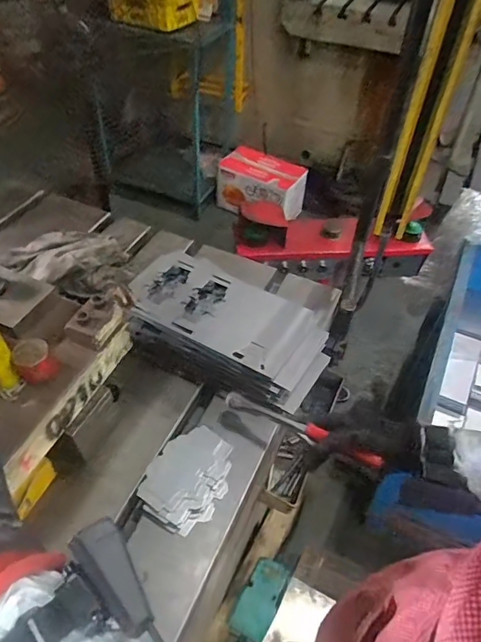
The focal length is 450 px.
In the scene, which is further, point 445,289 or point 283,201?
point 283,201

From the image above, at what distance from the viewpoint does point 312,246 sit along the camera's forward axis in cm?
127.9

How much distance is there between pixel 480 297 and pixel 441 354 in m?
0.544

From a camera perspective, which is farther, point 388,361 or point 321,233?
point 388,361

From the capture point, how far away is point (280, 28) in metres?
2.311

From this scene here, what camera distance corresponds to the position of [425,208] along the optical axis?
1.367m

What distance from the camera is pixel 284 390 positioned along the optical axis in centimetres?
63.0

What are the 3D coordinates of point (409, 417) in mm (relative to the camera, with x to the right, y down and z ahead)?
(697, 398, 1869)

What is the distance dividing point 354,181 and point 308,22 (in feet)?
2.775

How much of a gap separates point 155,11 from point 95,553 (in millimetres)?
2400

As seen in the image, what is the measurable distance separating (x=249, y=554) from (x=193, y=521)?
0.875 meters

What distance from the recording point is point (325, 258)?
1309mm

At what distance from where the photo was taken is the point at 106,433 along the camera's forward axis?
2.052 feet

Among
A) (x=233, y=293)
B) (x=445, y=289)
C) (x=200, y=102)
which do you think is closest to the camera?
(x=233, y=293)

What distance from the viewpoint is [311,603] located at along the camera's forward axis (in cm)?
123.7

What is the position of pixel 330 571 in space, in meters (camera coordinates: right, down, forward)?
(0.254, 0.705, 1.278)

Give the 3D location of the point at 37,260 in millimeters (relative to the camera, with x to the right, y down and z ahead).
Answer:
(-347, -103, 776)

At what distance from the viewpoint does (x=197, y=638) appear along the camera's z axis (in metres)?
1.124

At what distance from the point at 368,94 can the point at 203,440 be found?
100.76 inches

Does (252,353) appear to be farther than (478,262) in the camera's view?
No

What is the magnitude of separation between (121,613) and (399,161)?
695 millimetres

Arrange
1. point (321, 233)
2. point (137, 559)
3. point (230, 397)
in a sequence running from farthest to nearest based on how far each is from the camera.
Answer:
point (321, 233), point (230, 397), point (137, 559)

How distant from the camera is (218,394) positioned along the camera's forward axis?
0.678 meters
